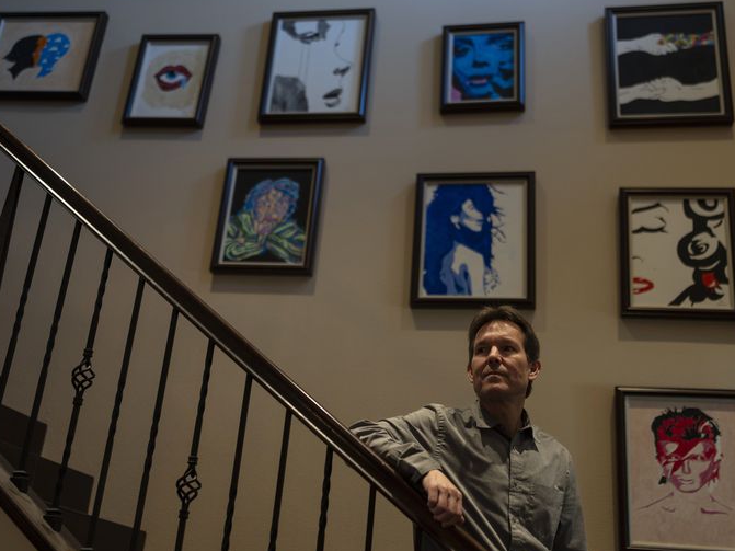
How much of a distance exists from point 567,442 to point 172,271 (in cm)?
190

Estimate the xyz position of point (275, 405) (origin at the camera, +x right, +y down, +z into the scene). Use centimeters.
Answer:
(-39, 55, 333)

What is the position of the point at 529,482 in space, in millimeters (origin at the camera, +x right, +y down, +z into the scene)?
(423, 540, 2035)

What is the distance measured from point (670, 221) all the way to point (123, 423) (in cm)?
252

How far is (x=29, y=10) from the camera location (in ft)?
14.4

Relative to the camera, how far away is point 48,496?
2806 mm

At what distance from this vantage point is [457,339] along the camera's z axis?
3.30 m

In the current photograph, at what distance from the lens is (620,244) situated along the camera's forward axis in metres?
3.35

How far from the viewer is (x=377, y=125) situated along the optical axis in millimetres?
3801

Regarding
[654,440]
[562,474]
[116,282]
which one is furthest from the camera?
[116,282]

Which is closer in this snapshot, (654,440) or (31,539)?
(31,539)

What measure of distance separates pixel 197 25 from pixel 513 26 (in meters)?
1.68

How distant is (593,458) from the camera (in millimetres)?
3056

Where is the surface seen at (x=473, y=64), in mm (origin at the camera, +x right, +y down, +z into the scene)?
(517, -1028, 3810)

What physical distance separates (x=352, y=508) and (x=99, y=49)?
9.14ft

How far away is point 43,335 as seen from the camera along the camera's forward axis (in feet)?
11.9

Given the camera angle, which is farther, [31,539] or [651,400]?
[651,400]

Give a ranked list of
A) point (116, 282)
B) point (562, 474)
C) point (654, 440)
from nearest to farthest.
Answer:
1. point (562, 474)
2. point (654, 440)
3. point (116, 282)

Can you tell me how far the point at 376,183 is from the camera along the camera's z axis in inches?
145

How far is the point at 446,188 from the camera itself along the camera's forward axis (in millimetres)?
3590

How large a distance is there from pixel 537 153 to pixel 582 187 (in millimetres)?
265

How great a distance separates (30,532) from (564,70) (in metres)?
2.98
